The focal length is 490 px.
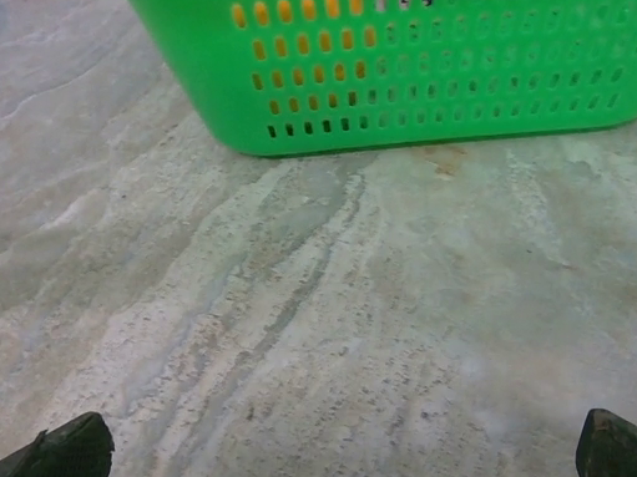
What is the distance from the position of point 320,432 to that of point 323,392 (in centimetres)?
1.2

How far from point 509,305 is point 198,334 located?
0.10 meters

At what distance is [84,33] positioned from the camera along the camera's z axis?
0.35 metres

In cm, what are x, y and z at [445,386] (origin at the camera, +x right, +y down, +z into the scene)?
(3.5, 4.1, 13.2)

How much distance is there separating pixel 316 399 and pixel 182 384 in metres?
0.04

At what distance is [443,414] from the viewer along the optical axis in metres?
0.13

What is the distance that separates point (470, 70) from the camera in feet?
0.56

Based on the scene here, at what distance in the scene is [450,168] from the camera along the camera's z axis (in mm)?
196

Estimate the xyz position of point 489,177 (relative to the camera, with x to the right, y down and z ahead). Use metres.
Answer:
(0.067, -0.024, 0.190)

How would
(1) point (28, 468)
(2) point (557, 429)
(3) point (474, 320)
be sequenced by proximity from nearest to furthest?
1. (1) point (28, 468)
2. (2) point (557, 429)
3. (3) point (474, 320)

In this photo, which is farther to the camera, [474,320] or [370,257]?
[370,257]

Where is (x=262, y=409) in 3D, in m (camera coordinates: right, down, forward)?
(-0.016, 0.048, 0.134)

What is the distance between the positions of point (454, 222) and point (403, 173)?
0.03 meters

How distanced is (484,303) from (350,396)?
5.1 centimetres

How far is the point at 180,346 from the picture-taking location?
0.15 metres

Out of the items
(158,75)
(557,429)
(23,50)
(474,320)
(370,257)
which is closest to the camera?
(557,429)

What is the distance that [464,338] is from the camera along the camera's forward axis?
0.14 metres

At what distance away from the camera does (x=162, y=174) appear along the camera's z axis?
217mm

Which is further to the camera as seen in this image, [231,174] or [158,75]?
[158,75]

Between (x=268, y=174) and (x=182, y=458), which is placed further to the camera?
(x=268, y=174)

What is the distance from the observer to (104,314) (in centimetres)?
16.6

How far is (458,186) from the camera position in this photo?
0.618 feet

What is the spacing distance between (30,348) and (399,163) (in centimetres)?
15.0
